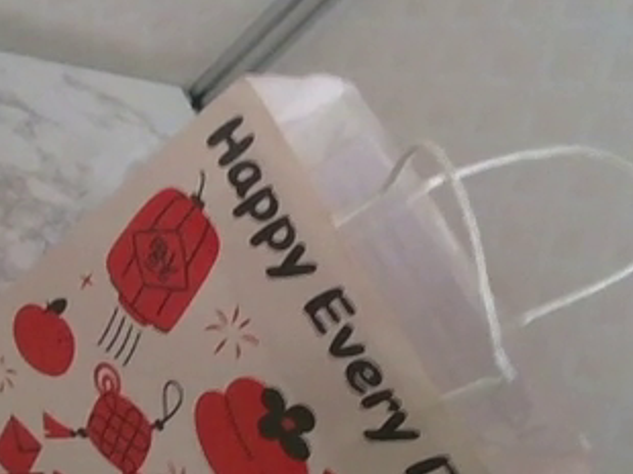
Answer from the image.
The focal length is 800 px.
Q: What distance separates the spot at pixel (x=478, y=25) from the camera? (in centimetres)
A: 77.7
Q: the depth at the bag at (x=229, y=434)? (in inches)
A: 12.6
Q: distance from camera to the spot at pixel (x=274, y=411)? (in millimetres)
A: 311
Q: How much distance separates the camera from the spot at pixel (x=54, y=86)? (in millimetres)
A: 680
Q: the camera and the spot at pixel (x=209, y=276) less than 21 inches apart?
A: Yes
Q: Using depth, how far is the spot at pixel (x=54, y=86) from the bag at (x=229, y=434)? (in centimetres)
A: 45.6
